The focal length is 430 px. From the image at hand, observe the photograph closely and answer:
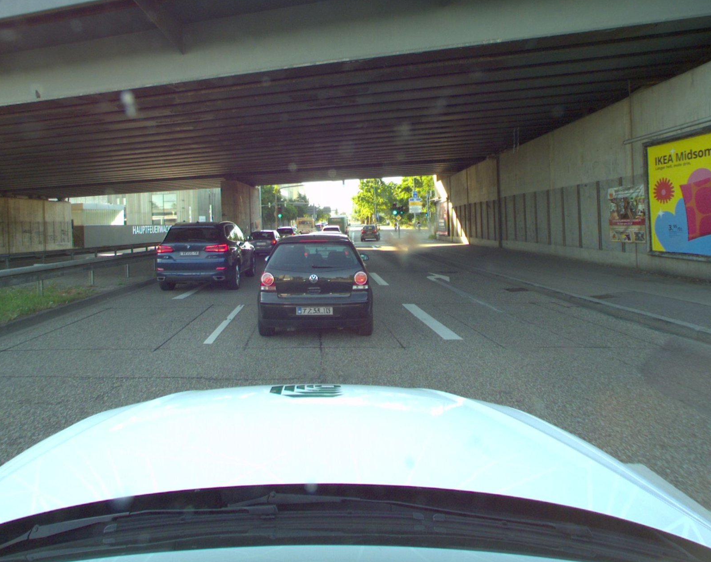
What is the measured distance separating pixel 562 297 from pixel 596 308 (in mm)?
1114

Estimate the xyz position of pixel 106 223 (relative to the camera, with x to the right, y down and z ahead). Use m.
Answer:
(-29.05, -6.38, 46.54)

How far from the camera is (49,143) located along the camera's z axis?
48.2 ft

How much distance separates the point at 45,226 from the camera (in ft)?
117

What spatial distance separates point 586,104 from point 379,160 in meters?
12.4

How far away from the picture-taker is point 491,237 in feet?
77.0

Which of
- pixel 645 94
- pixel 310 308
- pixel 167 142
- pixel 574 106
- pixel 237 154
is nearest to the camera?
pixel 310 308

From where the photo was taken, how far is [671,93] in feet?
34.3

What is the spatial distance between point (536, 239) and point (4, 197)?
38.1 metres

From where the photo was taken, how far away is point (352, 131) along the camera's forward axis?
638 inches

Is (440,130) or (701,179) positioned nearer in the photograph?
(701,179)

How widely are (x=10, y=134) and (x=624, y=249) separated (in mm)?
19556

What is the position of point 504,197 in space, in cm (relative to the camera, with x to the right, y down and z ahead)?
(681, -396, 2105)

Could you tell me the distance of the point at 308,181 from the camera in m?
35.1

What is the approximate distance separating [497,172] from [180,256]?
16956 mm

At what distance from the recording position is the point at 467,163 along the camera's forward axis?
28660 millimetres

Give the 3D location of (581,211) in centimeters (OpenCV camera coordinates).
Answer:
(705, -225, 1469)

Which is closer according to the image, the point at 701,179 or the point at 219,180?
the point at 701,179

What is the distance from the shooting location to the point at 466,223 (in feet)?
91.5

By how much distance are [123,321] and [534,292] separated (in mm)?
8527

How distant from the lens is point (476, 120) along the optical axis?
15.6 m

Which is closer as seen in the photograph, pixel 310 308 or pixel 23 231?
pixel 310 308

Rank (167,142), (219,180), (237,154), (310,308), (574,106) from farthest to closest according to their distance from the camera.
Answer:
(219,180)
(237,154)
(167,142)
(574,106)
(310,308)
